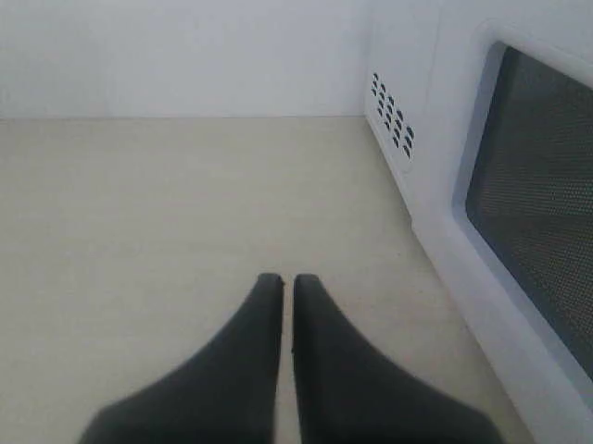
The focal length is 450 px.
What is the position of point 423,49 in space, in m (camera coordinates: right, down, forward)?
(0.109, -0.129, 0.388)

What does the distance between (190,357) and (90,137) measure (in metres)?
0.398

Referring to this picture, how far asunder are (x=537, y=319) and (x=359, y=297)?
13.6cm

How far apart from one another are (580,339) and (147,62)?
567 millimetres

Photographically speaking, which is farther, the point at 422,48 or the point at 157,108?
the point at 157,108

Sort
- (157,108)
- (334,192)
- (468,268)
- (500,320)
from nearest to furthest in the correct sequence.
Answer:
(500,320) < (468,268) < (334,192) < (157,108)

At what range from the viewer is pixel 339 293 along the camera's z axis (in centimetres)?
36.5

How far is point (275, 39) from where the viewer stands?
1.946 ft

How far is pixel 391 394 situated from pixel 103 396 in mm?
281

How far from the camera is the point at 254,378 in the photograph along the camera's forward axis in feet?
0.221

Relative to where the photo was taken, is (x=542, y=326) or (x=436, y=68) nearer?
(x=542, y=326)

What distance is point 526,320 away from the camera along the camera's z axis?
0.258 meters

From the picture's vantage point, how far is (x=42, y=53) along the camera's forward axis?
0.596 m

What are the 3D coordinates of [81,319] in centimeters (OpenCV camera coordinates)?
(-15.9, 8.8, 34.3)

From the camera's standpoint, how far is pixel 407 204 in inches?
17.25

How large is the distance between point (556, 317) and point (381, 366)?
0.677ft

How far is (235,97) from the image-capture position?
63.9cm

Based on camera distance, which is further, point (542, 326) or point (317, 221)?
point (317, 221)

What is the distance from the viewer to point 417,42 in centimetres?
40.4

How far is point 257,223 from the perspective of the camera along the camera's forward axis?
444 mm

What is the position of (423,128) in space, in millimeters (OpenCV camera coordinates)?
(109, -62, 387)

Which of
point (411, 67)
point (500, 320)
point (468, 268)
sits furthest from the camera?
point (411, 67)

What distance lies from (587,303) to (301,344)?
18.7 cm
